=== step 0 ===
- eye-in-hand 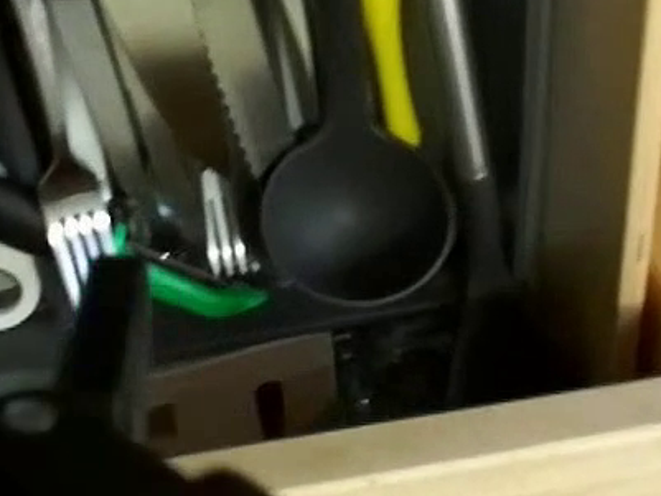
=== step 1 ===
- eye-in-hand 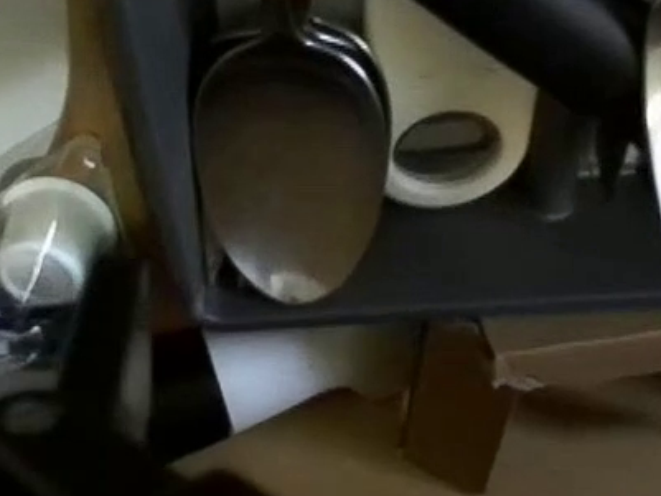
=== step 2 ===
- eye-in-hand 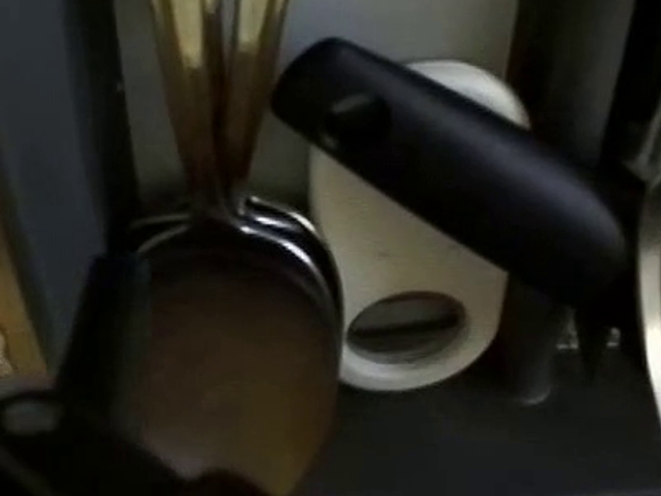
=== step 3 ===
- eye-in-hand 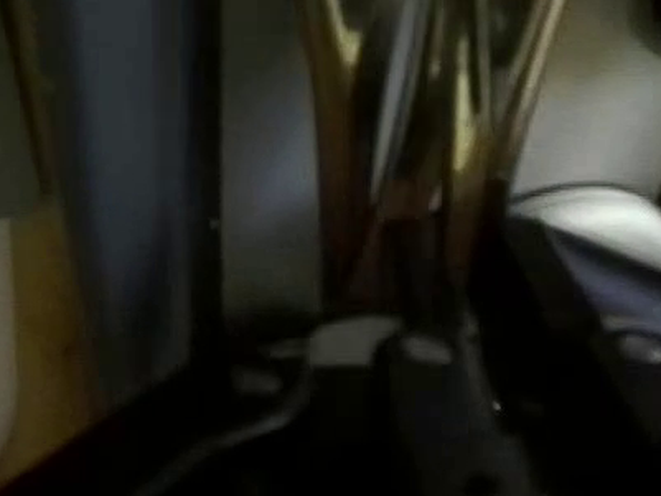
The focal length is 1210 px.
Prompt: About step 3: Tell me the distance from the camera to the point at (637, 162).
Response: Looks like 220 millimetres.

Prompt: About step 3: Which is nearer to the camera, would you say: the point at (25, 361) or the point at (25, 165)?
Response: The point at (25, 165) is the nearer one.

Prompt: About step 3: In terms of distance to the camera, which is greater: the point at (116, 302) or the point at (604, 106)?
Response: The point at (604, 106) is further.

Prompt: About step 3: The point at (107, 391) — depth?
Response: 171 millimetres or so.

